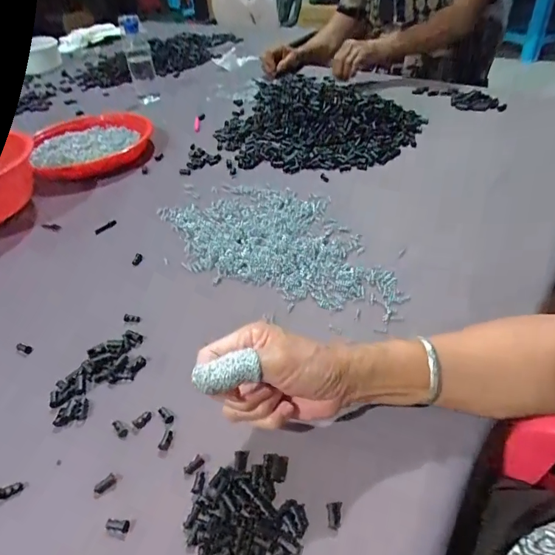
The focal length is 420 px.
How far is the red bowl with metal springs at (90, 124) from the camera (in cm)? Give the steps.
Edge pixels: (32, 153), (150, 138)
Real span: about 22.7 cm
Apparent span = sqrt((150 - 32)^2 + (153 - 138)^2) = 119 px
Depth = focal length * real span / apparent span = 420 * 22.7 / 119 = 80.1 cm
